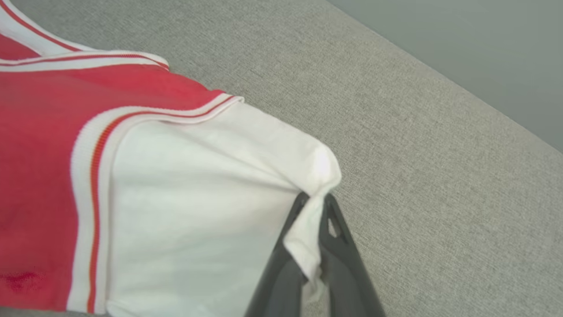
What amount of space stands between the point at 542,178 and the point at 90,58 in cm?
36.5

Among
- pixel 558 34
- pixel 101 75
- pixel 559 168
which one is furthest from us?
pixel 558 34

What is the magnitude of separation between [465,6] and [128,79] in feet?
1.33

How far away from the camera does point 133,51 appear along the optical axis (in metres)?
0.21

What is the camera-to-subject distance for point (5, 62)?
197 mm

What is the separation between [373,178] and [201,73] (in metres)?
0.15

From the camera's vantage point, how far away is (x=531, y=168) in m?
0.23

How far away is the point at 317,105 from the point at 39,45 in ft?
0.66

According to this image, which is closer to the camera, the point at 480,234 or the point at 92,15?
the point at 480,234

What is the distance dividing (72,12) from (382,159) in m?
0.27

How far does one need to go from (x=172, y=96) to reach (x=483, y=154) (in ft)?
0.80

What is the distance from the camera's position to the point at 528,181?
22.1 centimetres

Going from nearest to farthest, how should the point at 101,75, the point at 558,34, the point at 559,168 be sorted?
the point at 101,75, the point at 559,168, the point at 558,34

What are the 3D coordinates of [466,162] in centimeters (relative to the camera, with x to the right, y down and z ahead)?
(15.0, 0.3, 21.9)

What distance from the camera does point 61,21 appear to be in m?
0.23

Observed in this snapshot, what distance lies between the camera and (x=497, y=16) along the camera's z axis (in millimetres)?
341

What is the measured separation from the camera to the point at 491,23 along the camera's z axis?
0.35 meters

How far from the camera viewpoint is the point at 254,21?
0.25 metres

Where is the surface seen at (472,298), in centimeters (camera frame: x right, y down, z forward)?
(13.2, 9.7, 18.0)

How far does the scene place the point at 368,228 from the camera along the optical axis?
18.9cm

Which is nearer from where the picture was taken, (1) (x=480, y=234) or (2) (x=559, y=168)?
(1) (x=480, y=234)

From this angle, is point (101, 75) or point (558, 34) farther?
point (558, 34)

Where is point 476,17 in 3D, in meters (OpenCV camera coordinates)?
(0.256, -0.187, 0.357)
